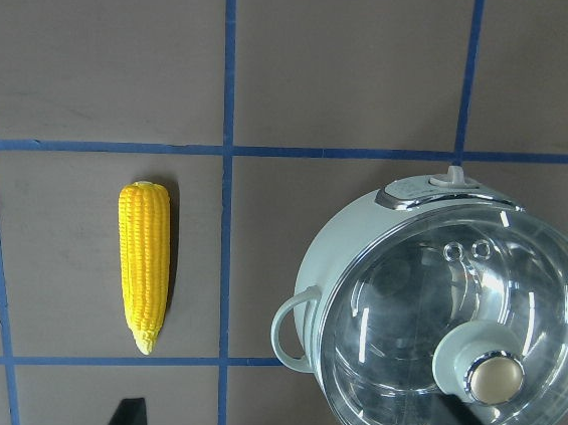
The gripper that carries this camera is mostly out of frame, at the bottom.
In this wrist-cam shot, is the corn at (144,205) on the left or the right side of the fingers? The answer is left.
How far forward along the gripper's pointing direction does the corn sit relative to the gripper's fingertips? 0.284 m ahead.
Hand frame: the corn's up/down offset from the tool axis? 0.060 m up relative to the gripper axis.
